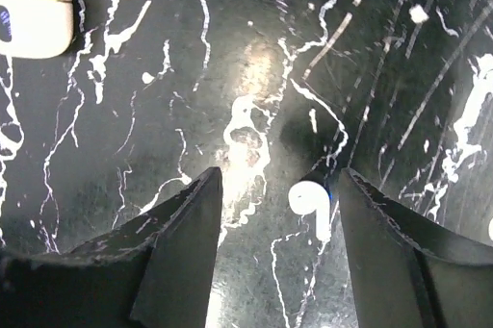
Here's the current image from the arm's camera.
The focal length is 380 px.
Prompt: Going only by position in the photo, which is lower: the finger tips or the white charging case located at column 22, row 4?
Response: the finger tips

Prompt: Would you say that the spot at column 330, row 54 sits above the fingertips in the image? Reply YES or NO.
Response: YES

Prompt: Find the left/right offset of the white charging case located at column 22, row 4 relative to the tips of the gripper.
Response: left: 0.126 metres

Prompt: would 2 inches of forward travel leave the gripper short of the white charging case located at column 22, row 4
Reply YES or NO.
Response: YES

